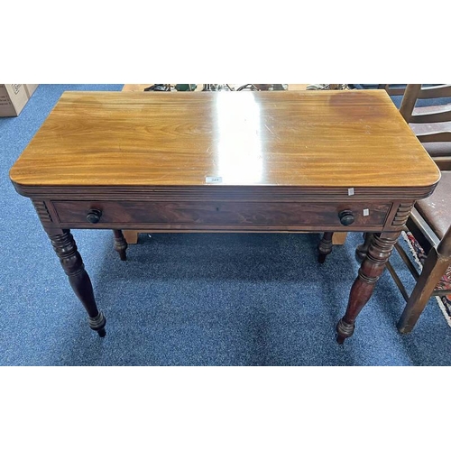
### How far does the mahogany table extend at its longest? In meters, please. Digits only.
0.99

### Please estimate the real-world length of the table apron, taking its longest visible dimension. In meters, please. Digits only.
0.84

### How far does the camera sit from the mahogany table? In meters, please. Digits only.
1.23

